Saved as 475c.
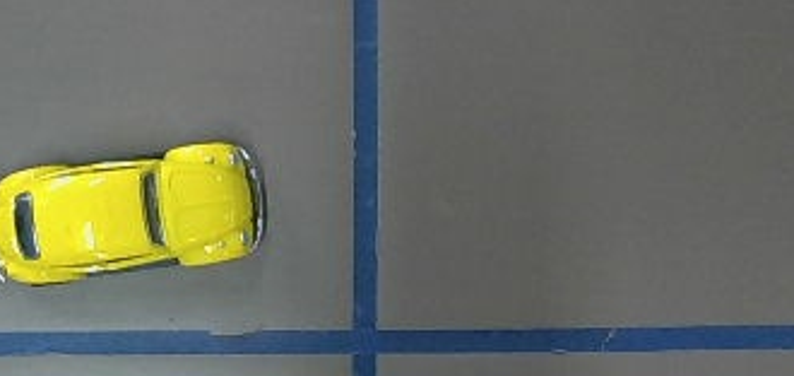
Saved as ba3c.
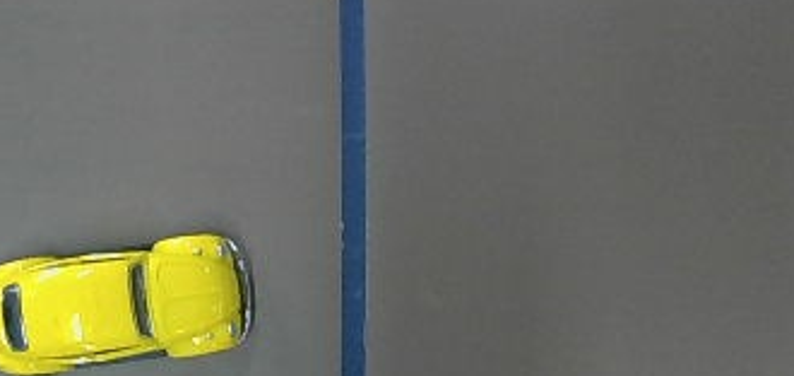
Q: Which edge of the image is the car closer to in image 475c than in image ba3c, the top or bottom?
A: Top.
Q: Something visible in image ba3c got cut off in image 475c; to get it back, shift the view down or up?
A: Up.
